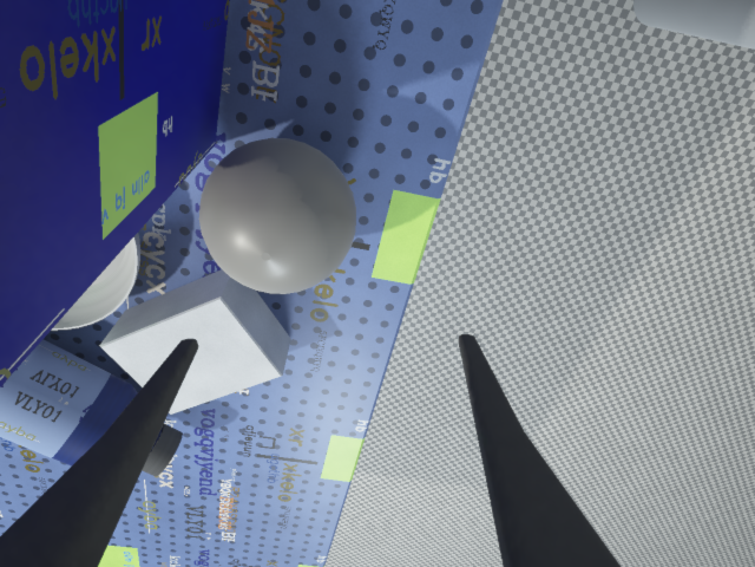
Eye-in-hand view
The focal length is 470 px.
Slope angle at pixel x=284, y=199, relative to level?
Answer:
38°
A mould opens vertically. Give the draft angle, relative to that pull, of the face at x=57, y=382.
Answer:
14°
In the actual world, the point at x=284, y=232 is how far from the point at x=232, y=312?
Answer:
8 centimeters
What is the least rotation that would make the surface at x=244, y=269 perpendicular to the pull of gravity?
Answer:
23°
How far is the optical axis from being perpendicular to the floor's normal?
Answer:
56°
